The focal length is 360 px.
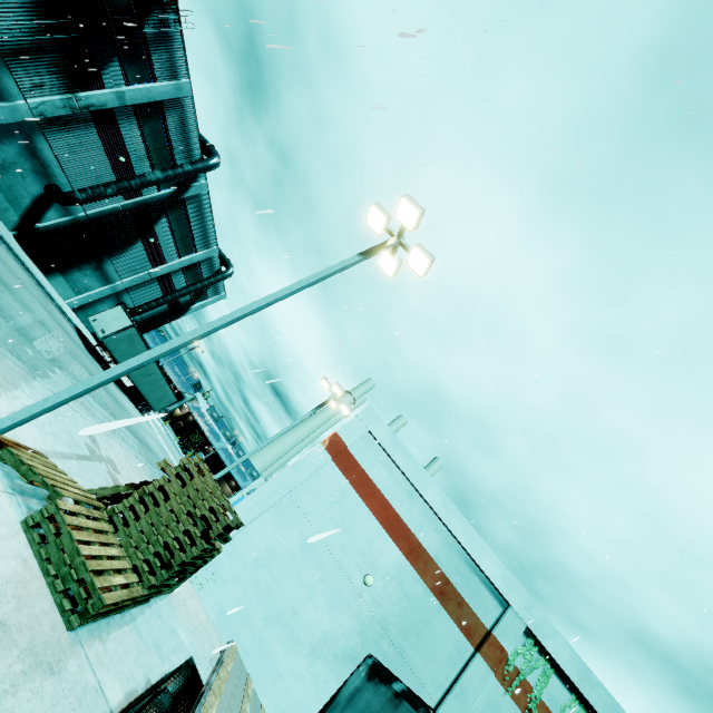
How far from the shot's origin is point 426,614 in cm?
1538

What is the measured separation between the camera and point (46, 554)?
225 inches

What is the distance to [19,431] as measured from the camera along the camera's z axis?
7.80m

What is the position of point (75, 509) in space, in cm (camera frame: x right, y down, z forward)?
(-516, 281, 654)

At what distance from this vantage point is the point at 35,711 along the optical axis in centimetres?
400

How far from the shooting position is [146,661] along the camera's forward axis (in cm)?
701

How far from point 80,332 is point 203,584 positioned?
2615cm

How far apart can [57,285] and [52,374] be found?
22.3 meters

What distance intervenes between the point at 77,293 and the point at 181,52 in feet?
71.8

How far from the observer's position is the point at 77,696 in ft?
15.5

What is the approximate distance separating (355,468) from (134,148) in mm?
28373

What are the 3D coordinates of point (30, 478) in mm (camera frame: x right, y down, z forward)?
(-5627, 2107, 6156)

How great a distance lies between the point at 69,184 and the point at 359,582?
105 feet

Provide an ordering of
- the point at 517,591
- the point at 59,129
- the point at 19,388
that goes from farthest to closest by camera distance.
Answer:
the point at 59,129 → the point at 517,591 → the point at 19,388

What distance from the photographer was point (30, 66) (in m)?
20.2

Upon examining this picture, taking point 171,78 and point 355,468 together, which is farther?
point 171,78

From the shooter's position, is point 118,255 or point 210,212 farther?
point 210,212

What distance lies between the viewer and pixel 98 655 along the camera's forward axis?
18.6 feet

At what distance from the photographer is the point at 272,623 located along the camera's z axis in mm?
14141

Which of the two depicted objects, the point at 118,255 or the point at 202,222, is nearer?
the point at 118,255

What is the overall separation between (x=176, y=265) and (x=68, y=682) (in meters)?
38.5

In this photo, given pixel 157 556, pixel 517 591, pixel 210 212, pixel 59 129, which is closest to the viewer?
pixel 157 556

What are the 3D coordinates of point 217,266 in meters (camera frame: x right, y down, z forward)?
(-16.24, -10.50, 41.75)
